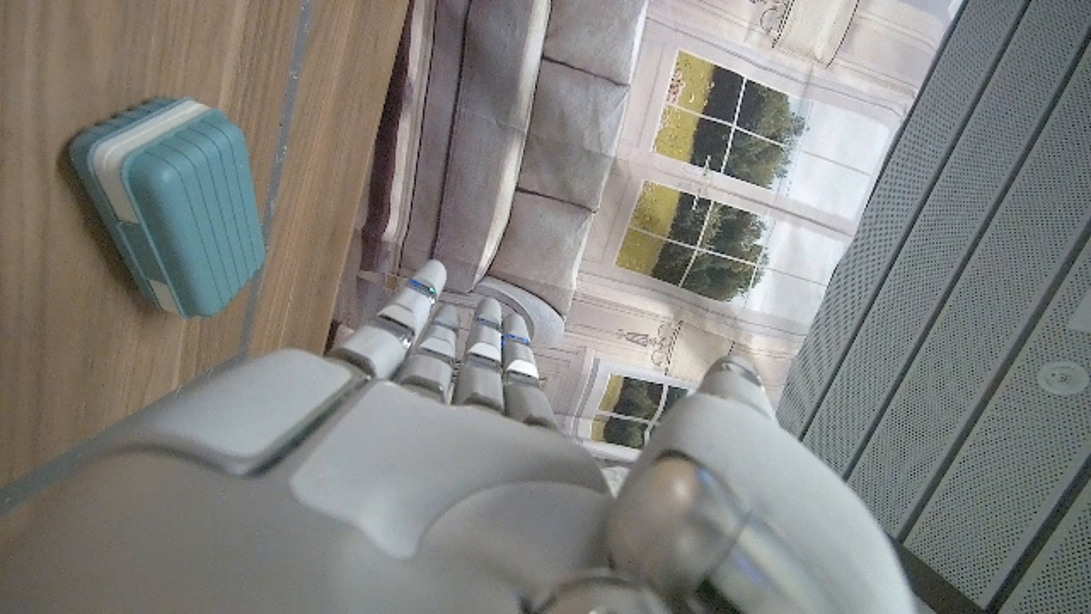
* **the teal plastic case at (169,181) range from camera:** 20.4 cm.
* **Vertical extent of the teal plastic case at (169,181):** 5.0 cm.
